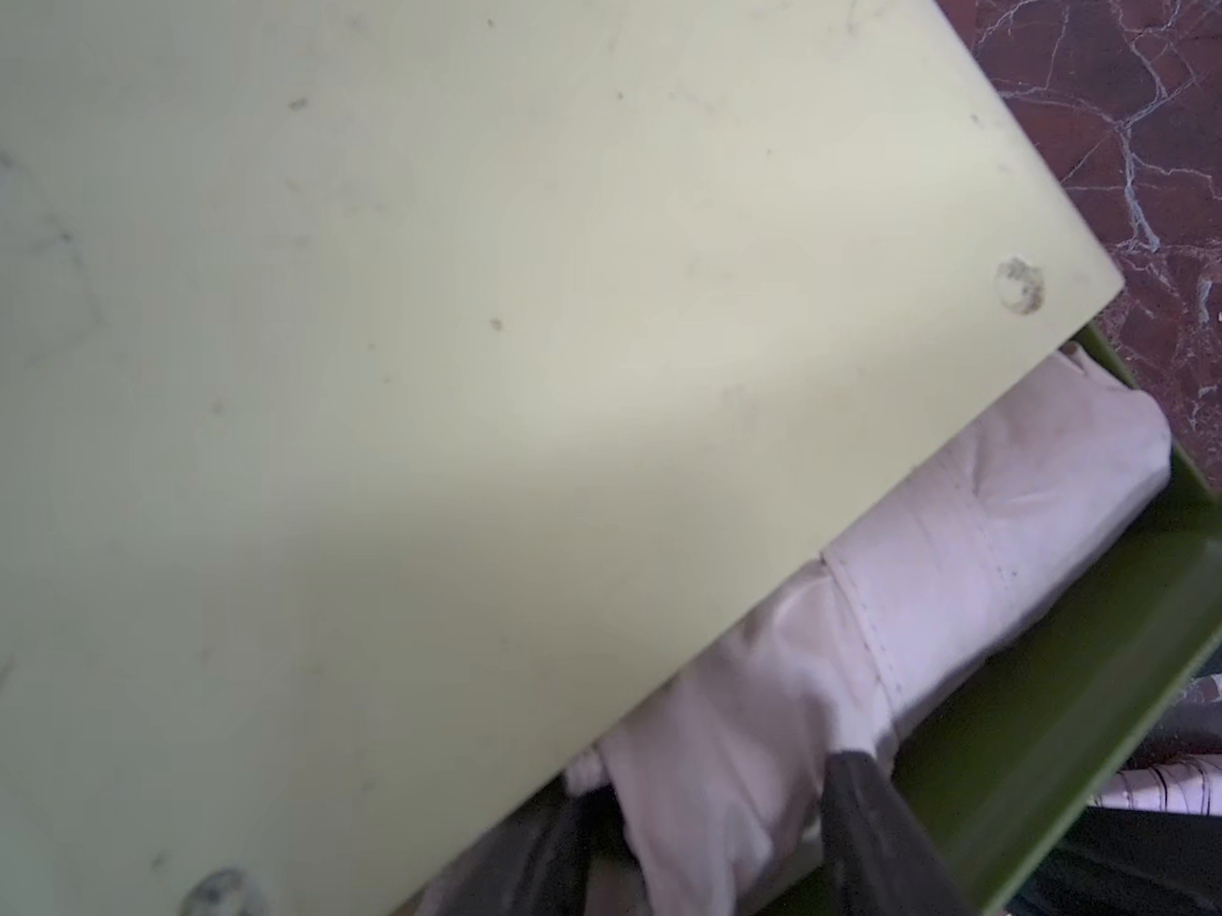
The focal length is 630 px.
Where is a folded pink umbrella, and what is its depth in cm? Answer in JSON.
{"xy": [974, 571], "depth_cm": 11.3}
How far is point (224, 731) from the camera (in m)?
0.074
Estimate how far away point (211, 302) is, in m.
0.082
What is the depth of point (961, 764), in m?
0.111
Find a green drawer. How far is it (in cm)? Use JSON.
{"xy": [1166, 651], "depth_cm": 10.8}
